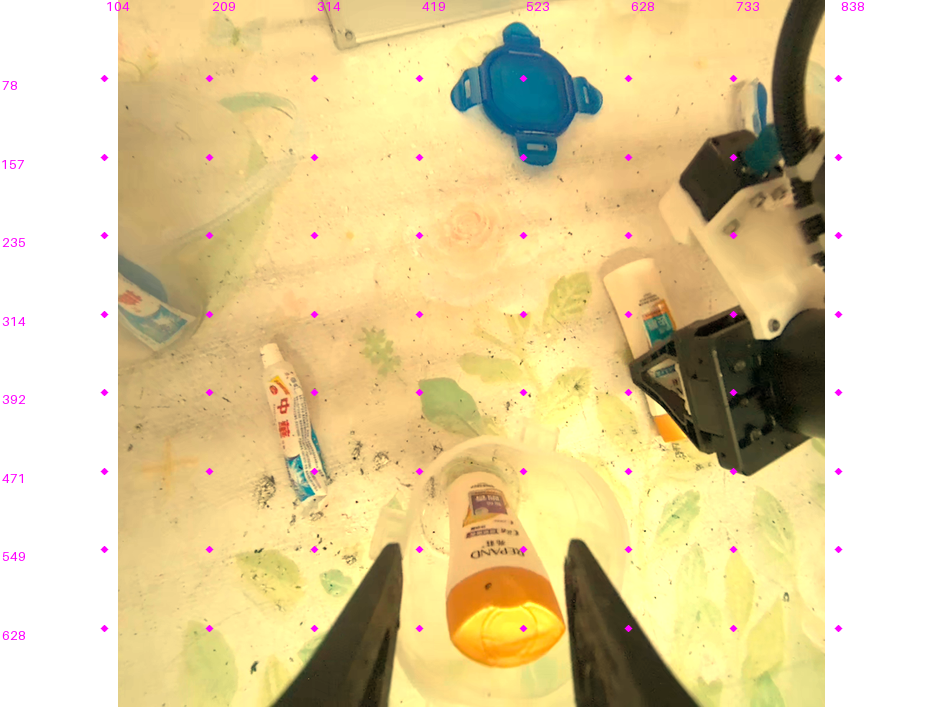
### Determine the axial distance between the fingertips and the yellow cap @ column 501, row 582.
0.027 m forward.

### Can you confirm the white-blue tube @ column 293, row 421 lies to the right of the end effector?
No.

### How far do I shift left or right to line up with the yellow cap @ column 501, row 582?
Just about 0.005 m right.

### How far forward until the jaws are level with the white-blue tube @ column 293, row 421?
Approximately 0.132 m.

